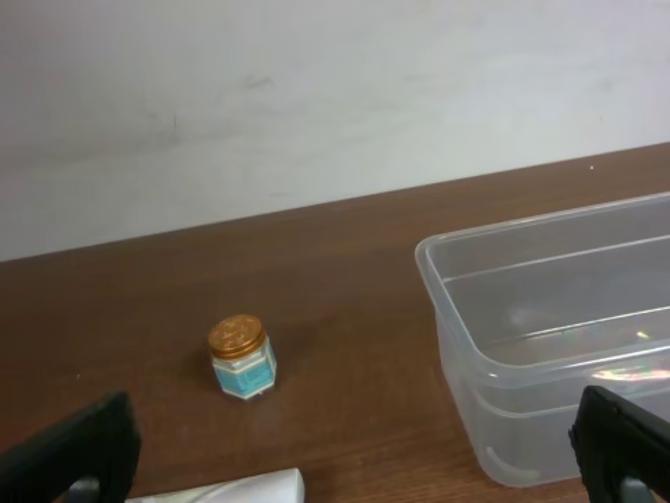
From the viewpoint, the spot at pixel [420, 59] is farther than the spot at pixel [271, 324] by approximately 14 cm.
From the viewpoint, the spot at pixel [497, 458] is farther than the spot at pixel [649, 481] by approximately 17 cm.
From the viewpoint, the spot at pixel [416, 227] is farther than the spot at pixel [476, 232] by approximately 22 cm.
